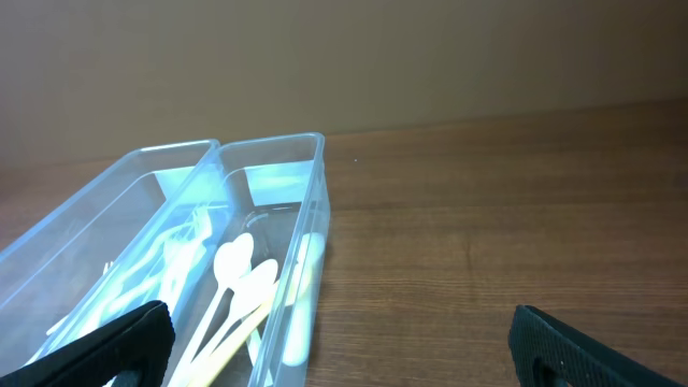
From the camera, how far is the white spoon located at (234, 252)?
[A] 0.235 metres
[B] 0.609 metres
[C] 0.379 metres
C
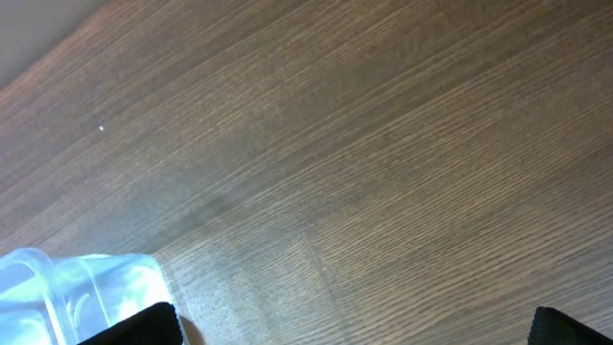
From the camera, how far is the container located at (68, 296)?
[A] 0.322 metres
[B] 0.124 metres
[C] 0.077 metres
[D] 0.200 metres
A
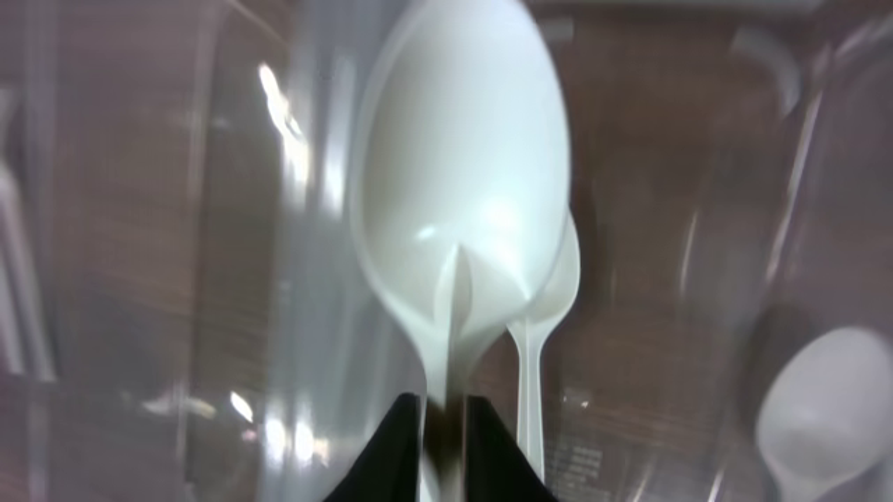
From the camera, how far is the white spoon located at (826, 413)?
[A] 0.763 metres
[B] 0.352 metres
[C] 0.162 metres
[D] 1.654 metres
C
